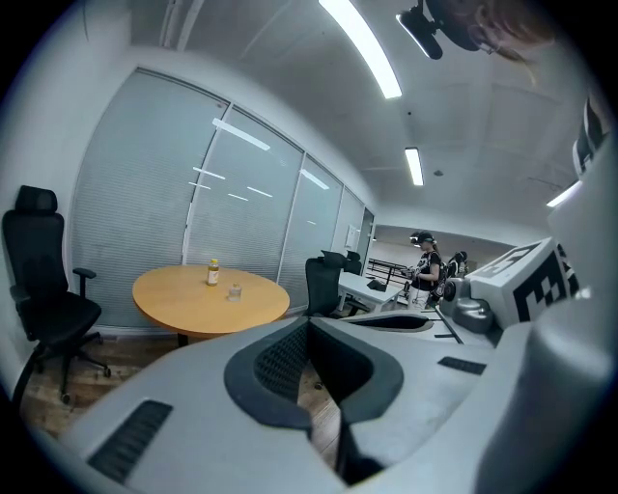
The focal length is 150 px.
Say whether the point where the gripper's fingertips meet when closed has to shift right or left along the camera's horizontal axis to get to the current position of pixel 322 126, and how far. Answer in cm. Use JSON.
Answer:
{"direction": "right", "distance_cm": 21.6}

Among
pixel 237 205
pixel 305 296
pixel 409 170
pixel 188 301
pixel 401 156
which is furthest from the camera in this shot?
pixel 409 170

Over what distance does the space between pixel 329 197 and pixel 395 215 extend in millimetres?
2497

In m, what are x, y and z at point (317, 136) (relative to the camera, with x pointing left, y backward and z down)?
(-0.140, -1.921, -1.717)

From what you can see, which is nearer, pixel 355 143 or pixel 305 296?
pixel 305 296

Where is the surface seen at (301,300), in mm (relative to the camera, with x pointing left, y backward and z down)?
(105, -2340, 871)

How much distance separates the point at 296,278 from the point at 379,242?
11.876 ft

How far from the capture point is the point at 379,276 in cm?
424.4

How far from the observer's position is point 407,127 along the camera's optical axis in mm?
1813

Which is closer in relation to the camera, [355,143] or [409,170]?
[355,143]

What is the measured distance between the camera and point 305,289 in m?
2.35

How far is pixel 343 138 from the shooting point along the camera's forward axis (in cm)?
238.1

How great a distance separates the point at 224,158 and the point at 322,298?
161.1 cm

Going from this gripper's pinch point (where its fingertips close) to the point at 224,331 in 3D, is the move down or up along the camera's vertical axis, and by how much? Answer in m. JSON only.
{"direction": "down", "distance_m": 0.268}

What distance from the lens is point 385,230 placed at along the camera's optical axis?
4255mm

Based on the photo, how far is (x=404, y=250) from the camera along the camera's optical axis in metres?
4.10

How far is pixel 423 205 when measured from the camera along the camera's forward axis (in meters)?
3.24

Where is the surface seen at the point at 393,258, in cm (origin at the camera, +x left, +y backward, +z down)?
(-273.8, -429.8, 32.1)

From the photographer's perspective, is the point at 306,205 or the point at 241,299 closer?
the point at 241,299

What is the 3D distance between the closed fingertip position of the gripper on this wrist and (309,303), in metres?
1.17

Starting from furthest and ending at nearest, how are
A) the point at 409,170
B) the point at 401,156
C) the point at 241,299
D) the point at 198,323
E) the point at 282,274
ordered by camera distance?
the point at 409,170, the point at 401,156, the point at 282,274, the point at 241,299, the point at 198,323

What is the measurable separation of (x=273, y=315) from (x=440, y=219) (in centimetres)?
436.7

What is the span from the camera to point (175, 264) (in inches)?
39.67

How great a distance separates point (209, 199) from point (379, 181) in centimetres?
439.2

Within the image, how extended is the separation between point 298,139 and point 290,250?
1.52 m

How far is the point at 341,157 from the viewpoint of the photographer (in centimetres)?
243.1

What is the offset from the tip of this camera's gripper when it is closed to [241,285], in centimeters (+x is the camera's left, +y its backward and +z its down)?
(49.3, -89.1, 21.8)
